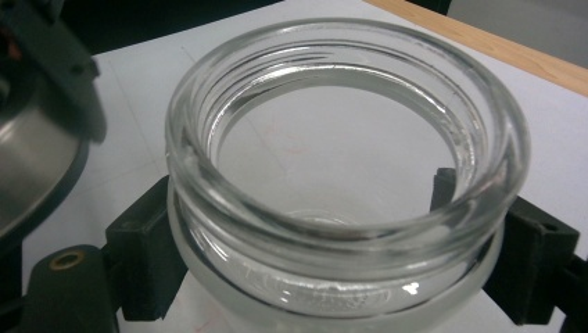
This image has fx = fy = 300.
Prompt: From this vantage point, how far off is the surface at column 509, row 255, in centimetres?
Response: 7.3

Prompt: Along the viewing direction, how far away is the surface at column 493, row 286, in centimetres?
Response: 7.9

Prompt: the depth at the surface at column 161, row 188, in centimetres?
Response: 8.3

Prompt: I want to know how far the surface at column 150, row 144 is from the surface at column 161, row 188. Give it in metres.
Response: 0.232

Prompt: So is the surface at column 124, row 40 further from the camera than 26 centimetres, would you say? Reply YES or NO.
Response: YES

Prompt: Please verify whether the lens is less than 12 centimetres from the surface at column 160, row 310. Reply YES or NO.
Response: YES

